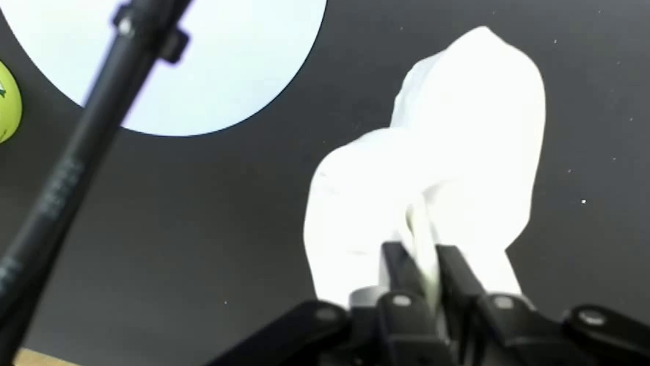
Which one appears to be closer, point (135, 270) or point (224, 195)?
point (224, 195)

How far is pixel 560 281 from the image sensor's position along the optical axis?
46.7 cm

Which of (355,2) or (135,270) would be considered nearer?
(355,2)

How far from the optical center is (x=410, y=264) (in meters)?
0.151

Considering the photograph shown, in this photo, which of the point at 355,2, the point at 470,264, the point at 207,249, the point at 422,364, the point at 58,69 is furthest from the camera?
the point at 207,249

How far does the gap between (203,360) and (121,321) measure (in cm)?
8.9

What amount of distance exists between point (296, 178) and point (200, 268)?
5.04 inches

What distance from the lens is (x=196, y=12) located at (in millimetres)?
416

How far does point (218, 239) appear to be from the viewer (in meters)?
0.479

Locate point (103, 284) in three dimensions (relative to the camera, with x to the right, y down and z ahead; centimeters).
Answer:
(-21.0, 9.7, 50.5)

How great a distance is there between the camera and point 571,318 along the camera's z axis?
0.392ft

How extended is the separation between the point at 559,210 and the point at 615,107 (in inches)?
3.53

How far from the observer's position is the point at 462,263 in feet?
0.495

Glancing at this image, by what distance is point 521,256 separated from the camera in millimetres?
461

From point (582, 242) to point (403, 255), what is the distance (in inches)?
14.00

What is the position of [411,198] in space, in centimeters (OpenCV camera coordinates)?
(2.8, 0.5, 17.4)

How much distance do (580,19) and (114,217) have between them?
0.409 metres

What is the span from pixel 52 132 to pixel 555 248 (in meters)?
0.436

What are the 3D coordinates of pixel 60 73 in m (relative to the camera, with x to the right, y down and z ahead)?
(-0.211, -0.087, 0.437)

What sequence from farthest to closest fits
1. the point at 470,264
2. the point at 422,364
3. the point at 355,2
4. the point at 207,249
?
the point at 207,249, the point at 355,2, the point at 470,264, the point at 422,364

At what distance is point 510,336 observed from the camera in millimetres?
108

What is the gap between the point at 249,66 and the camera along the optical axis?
0.426 metres

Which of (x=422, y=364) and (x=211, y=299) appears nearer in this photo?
(x=422, y=364)
